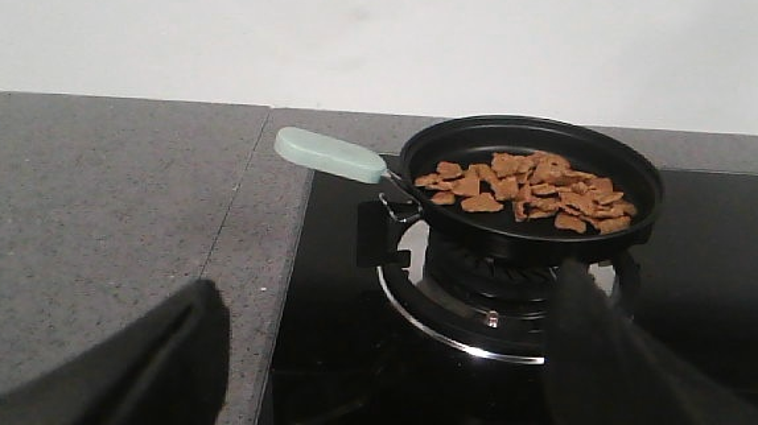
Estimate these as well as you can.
The length of the pale-green handle located at [305, 148] is about 0.06 m.
The actual distance between the black frying pan located at [468, 140] and the pale-green handle located at [305, 148] is close to 0.16 m.
Measured from the camera, the black frying pan located at [468, 140] is 0.47 m away.
